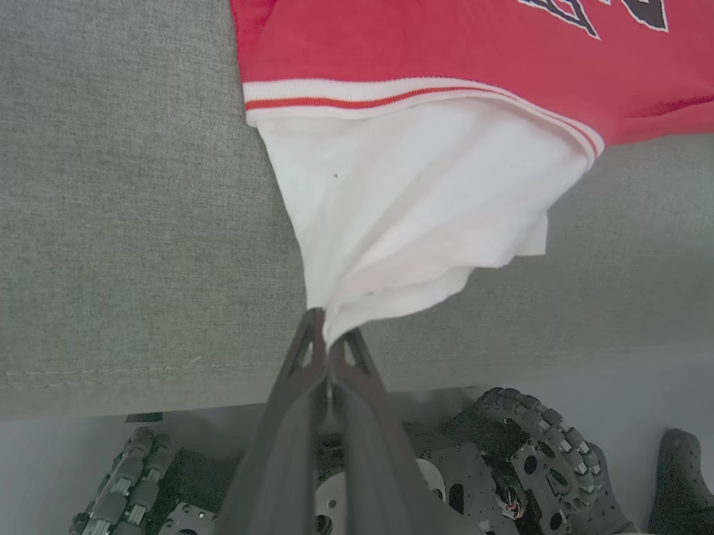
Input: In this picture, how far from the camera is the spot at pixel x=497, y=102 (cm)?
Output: Somewhere near 18.9 cm.
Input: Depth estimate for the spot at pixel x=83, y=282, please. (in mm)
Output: The camera is 133 mm from the spot at pixel x=83, y=282.
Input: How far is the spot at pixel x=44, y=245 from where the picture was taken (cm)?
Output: Roughly 12.8 cm from the viewpoint.
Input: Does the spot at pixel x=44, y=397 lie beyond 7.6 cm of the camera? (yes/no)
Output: Yes.
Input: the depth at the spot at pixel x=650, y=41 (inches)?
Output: About 9.6 in from the camera.
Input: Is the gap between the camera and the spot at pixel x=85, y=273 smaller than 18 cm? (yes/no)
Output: Yes.
